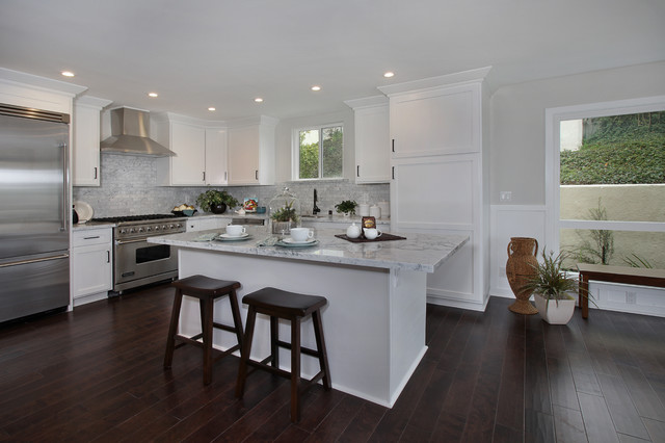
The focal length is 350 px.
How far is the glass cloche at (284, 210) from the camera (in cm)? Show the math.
Opposite edges: (284, 187), (286, 234)
True size ≈ 34.9 cm
Size in pixels = √((286 − 284)² + (234 − 187)²) = 47 px
Depth = focal length × true size ÷ size in pixels = 350 × 34.9 ÷ 47 = 259.9 cm
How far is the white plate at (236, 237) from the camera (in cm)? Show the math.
Opposite edges: (218, 236), (251, 236)
True size ≈ 22.2 cm
Size in pixels = 251 − 218 = 33 px
Depth = focal length × true size ÷ size in pixels = 350 × 22.2 ÷ 33 = 235.5 cm
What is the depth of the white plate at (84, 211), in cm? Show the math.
Opposite edges: (79, 200), (86, 222)
True size ≈ 29.4 cm
Size in pixels = √((86 − 79)² + (222 − 200)²) = 23 px
Depth = focal length × true size ÷ size in pixels = 350 × 29.4 ÷ 23 = 447.4 cm
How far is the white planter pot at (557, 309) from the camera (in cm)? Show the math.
Opposite edges: (535, 305), (575, 305)
True size ≈ 36.3 cm
Size in pixels = 575 − 535 = 40 px
Depth = focal length × true size ÷ size in pixels = 350 × 36.3 ÷ 40 = 317.6 cm
